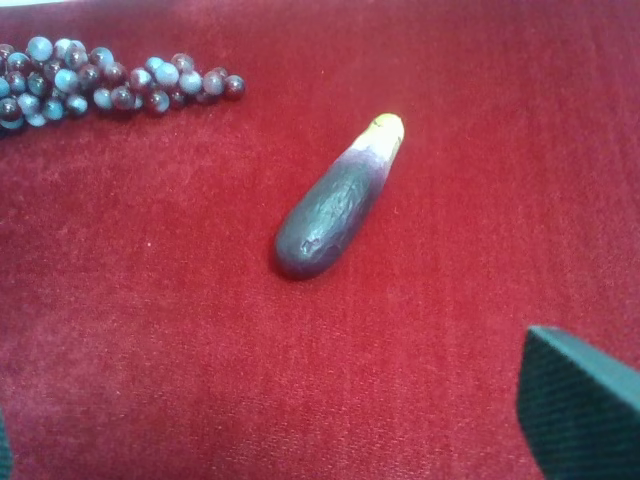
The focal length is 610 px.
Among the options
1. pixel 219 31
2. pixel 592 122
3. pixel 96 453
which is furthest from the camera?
pixel 219 31

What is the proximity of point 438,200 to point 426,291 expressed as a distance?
0.247 ft

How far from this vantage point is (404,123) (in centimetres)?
48.6

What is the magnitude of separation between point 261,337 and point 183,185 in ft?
0.48

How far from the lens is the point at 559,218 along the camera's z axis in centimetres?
42.5

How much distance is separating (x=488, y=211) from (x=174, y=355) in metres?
0.24

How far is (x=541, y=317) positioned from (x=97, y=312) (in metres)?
0.29

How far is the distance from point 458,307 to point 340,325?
3.03 inches

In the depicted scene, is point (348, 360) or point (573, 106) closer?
point (348, 360)

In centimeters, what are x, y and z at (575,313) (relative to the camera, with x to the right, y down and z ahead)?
(15.6, 3.9, 38.5)

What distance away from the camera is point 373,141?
437mm

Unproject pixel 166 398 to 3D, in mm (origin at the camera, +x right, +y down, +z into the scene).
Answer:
(-98, 91, 381)

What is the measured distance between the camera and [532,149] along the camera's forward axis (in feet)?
1.50

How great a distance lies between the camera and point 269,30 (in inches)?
22.13

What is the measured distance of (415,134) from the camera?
1.569ft

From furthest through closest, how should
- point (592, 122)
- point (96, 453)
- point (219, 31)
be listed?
point (219, 31), point (592, 122), point (96, 453)

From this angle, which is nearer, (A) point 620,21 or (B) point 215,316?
(B) point 215,316

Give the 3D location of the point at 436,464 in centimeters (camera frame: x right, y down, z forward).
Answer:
(6.2, 11.9, 34.5)

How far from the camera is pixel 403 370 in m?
0.38

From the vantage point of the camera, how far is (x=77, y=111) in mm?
515

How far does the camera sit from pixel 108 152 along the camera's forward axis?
501 millimetres

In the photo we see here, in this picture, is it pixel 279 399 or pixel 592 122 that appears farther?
pixel 592 122

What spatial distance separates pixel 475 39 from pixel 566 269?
231mm
